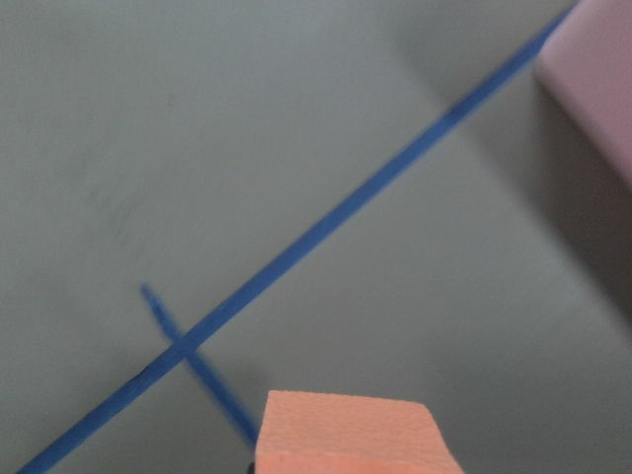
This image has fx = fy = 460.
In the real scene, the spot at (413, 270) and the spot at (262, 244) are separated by 9.5 cm, point to point.
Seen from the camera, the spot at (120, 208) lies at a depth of 28.1 cm.
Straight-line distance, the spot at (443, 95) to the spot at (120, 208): 21.6 cm.
